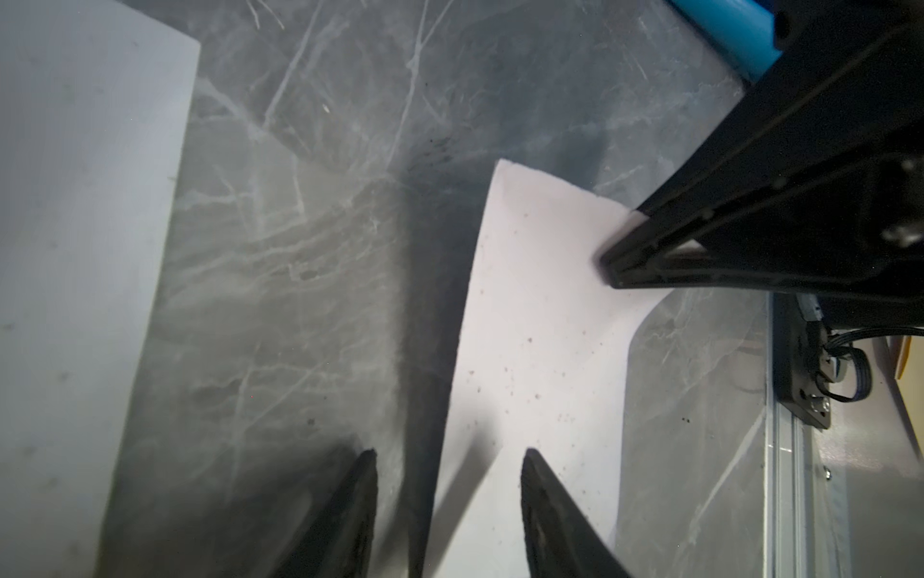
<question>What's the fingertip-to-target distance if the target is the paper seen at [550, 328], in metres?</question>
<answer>That's about 0.064 m.</answer>
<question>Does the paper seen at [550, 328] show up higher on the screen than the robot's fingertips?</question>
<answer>Yes.</answer>
